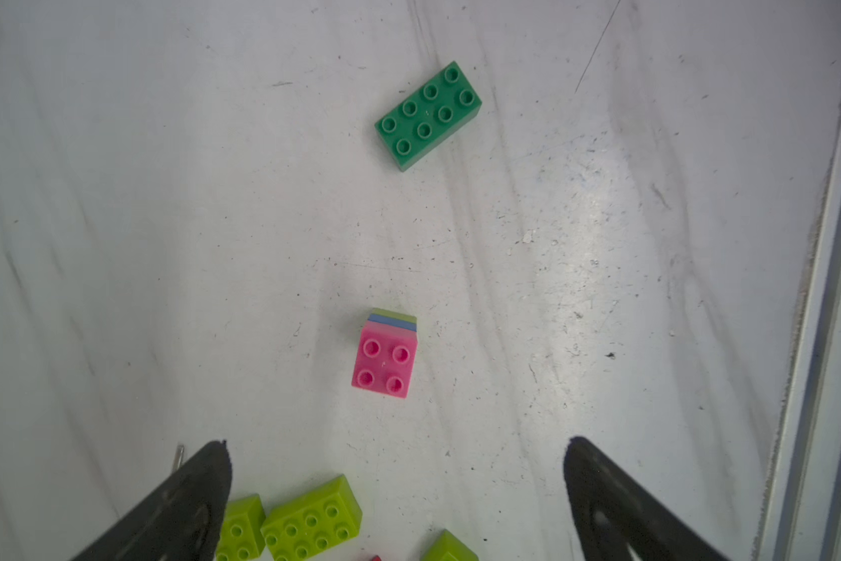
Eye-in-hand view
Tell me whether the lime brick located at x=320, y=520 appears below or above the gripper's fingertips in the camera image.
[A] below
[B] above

A

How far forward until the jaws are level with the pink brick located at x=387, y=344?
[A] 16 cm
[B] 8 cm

B

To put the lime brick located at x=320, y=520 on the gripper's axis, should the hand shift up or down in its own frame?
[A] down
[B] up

A

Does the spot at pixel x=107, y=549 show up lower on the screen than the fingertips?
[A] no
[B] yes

B

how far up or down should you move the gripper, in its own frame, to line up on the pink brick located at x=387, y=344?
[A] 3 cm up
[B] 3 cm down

B

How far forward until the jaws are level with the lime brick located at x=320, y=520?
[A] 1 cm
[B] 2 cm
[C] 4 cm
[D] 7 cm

D

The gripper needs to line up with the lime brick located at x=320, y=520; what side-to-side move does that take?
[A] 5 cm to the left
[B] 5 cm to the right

A

